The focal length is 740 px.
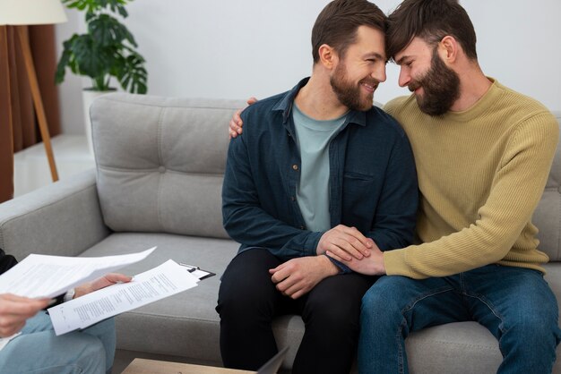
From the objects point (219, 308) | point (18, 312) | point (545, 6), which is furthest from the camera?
point (545, 6)

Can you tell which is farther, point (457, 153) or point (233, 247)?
point (233, 247)

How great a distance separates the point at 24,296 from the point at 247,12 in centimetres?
234

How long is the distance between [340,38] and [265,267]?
641mm

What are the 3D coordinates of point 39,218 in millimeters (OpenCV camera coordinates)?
(-741, 98, 2283)

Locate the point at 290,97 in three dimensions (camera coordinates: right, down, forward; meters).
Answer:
(0.03, -0.25, 2.06)

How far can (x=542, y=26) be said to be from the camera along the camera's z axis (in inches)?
125

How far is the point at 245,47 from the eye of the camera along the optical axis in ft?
11.5

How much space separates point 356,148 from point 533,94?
5.10 ft

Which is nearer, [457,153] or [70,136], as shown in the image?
[457,153]

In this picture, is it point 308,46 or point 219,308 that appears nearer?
point 219,308

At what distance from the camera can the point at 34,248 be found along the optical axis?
2258mm

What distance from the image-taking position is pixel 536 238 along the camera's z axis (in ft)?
7.18

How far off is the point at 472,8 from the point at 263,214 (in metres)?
1.67

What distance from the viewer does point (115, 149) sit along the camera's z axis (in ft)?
8.20

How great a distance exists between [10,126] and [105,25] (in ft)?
2.09

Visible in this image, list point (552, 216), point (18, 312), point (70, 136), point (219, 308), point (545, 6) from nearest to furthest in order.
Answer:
point (18, 312), point (219, 308), point (552, 216), point (545, 6), point (70, 136)

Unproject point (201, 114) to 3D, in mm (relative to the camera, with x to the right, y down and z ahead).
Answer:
(-264, -243, 2465)

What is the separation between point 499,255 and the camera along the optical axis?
180cm

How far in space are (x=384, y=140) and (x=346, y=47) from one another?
0.88 feet

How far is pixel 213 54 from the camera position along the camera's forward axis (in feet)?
11.7

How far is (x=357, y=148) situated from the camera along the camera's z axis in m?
2.02

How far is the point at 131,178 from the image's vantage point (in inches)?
99.0
